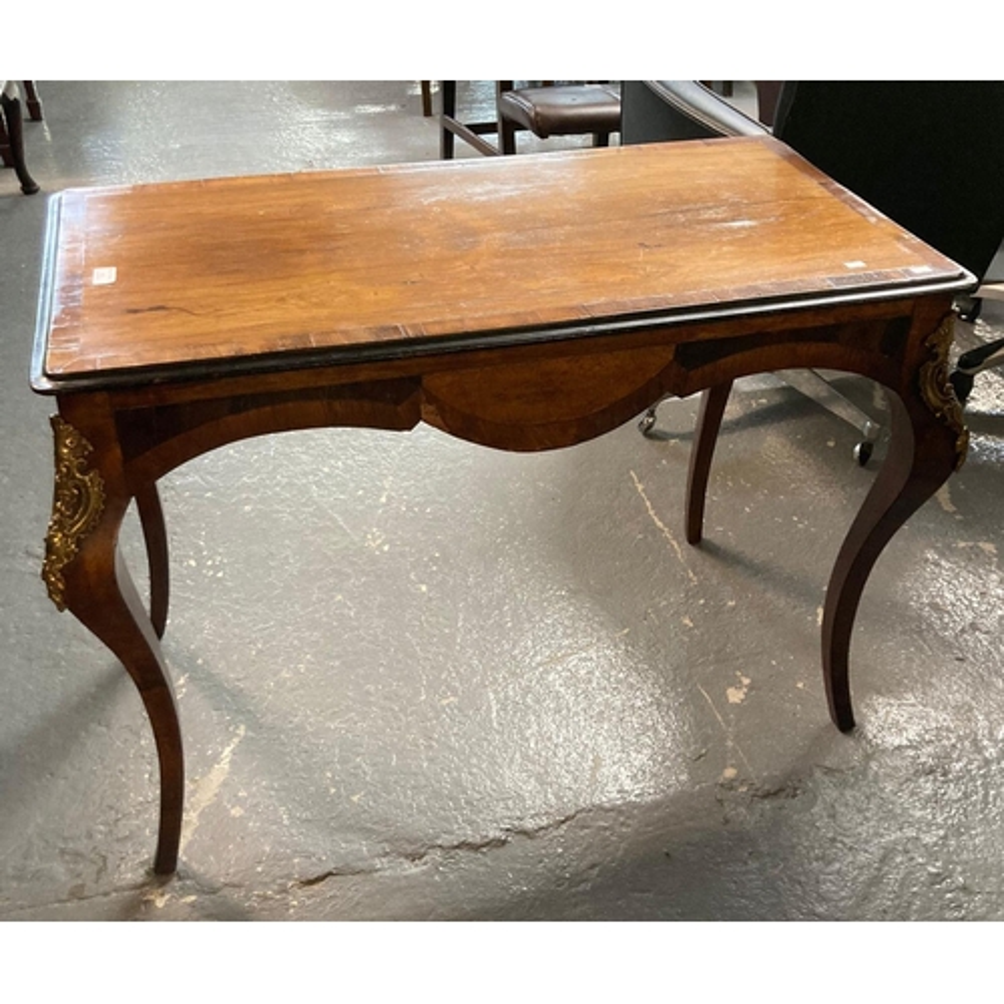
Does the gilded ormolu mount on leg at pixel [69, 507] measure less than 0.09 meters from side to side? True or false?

true

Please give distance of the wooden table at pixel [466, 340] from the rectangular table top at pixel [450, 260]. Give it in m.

About 0.19 meters.

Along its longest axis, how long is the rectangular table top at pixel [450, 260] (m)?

1.12 meters or so.

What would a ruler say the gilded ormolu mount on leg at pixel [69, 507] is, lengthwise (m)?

It comes to about 0.20 meters.

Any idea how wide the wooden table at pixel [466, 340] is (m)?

Close to 1.14 meters.

